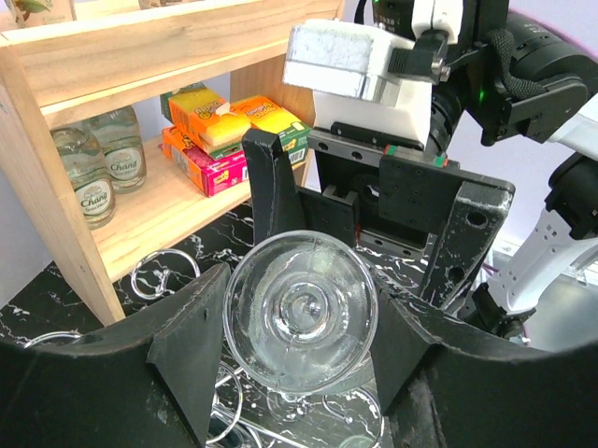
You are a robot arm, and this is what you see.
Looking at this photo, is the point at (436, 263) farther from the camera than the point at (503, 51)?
nope
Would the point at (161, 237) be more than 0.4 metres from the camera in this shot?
yep
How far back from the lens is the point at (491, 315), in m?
I'd estimate 0.605 metres.
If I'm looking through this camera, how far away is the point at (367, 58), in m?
Estimated at 0.131 metres.
